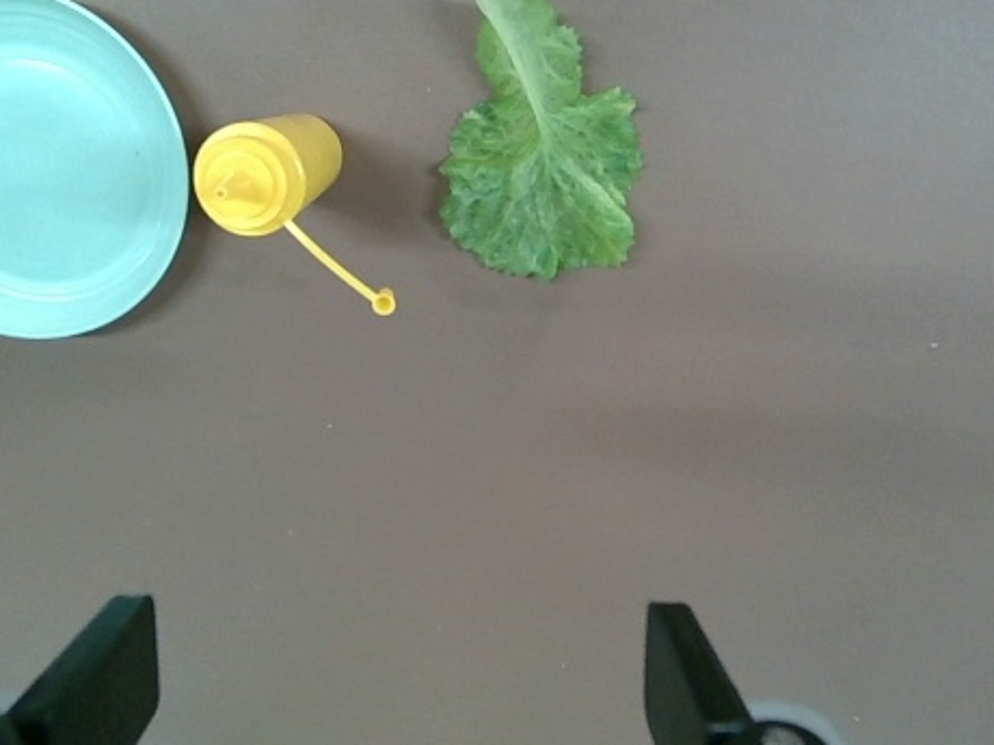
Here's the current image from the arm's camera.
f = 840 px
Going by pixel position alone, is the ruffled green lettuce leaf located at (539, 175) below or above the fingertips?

In the 2D image, the ruffled green lettuce leaf located at (539, 175) is above the fingertips.

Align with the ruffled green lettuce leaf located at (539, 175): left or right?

Right, as far as I can tell.

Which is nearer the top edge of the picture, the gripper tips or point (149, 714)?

The gripper tips are closer to the top edge than point (149, 714).

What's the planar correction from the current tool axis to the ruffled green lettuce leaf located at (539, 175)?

Move the gripper 56mm to the right and 102mm up.

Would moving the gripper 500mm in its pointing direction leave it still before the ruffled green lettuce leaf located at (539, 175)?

No.

